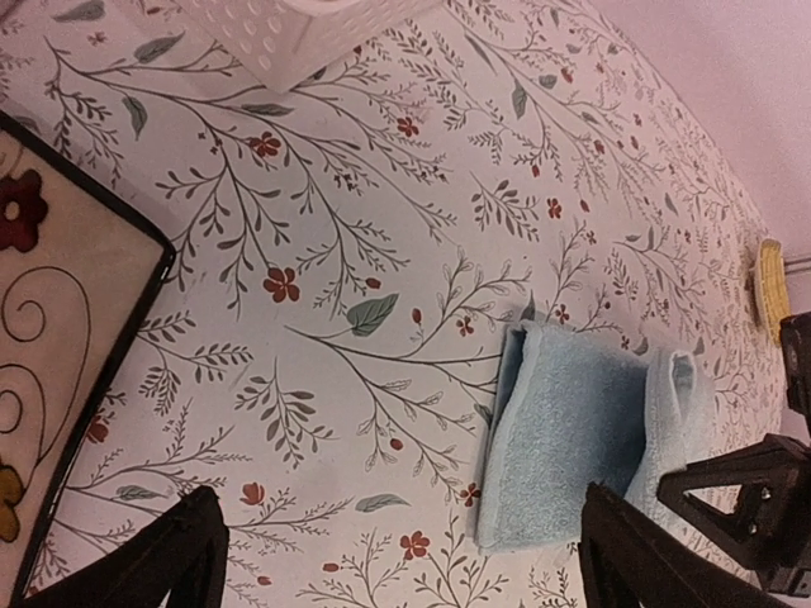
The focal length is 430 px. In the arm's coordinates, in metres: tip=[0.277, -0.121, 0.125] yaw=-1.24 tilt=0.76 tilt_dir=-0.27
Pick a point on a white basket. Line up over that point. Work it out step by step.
White basket: at (283, 38)
Where the gripper would land: (287, 438)
Gap right in the picture ≈ -0.027 m
Gap up in the picture ≈ 0.180 m
Picture right, in the arm's axes = (cos(yaw), sin(yaw)) = (cos(-1.24), sin(-1.24)) = (0.325, -0.946)
Picture up, in the arm's axes = (-sin(yaw), cos(yaw)) = (0.946, 0.325)
Move = gap right × picture right + gap up × picture up = -0.027 × (0.325, -0.946) + 0.180 × (0.946, 0.325) = (0.162, 0.084) m
Target = tip + move = (0.277, -0.121) + (0.162, 0.084) = (0.439, -0.037) m
Distance to move = √(0.162² + 0.084²) = 0.182 m
Lined up before moving (within 0.02 m)? 0.182 ≥ 0.02, so no
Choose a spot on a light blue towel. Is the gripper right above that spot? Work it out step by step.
Light blue towel: at (587, 412)
Where the gripper would land: (287, 438)
Gap right in the picture ≈ 0.206 m
Gap up in the picture ≈ 0.000 m
Picture right, in the arm's axes = (cos(yaw), sin(yaw)) = (cos(-1.24), sin(-1.24)) = (0.325, -0.946)
Picture up, in the arm's axes = (-sin(yaw), cos(yaw)) = (0.946, 0.325)
Move = gap right × picture right + gap up × picture up = 0.206 × (0.325, -0.946) + 0.000 × (0.946, 0.325) = (0.067, -0.195) m
Target = tip + move = (0.277, -0.121) + (0.067, -0.195) = (0.344, -0.316) m
Distance to move = √(0.067² + (-0.195)²) = 0.206 m
Lined up (within 0.02 m)? 0.206 ≥ 0.02, so no
